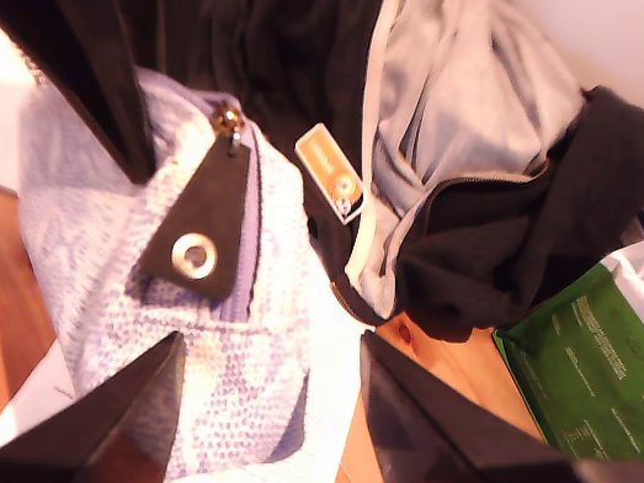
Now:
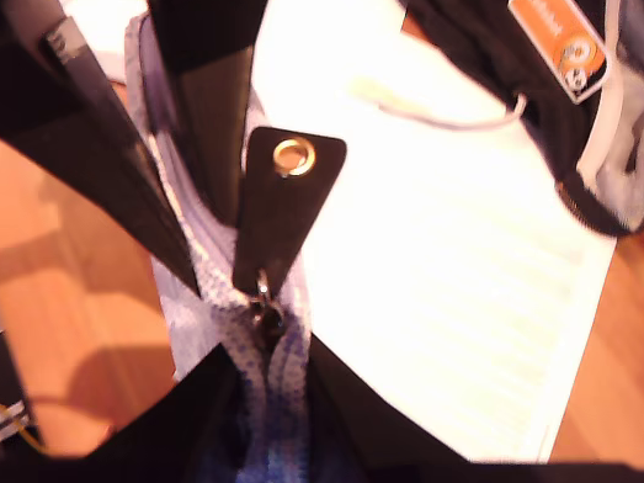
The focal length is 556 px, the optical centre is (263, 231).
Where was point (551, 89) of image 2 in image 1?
[325, 211]
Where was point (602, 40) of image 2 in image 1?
[360, 178]
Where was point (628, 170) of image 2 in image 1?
[380, 274]
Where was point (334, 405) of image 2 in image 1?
on the gripper
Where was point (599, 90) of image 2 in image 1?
[359, 215]
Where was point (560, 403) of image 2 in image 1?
[336, 460]
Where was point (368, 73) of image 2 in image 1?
hidden
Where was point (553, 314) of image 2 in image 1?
[329, 385]
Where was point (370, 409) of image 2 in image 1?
on the gripper
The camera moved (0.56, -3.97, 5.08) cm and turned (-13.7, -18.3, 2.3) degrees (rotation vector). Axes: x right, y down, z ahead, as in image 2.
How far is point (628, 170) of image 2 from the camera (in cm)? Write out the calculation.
Match in image 1: (380, 274)
Lens distortion: small
Without the rotation = (380, 274) rotated by (13.7, 18.3, -2.3) degrees = (589, 126)
Parallax in y = 126 − 170 = -44 px
Pixels from centre = 126 − 231 = -105 px
Depth = (focal length × move down − pixels from centre × move ahead) ÷ parallax = (556 × (-3.97) − (-105) × 5.08) ÷ (-44) = (-2207.32 − (-533.4)) ÷ (-44) = -1673.92 ÷ (-44) = 38.0 cm
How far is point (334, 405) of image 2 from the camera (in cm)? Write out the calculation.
Match in image 1: it moves with the camera, so can't triangulate
Depth ≈ 9.4 cm
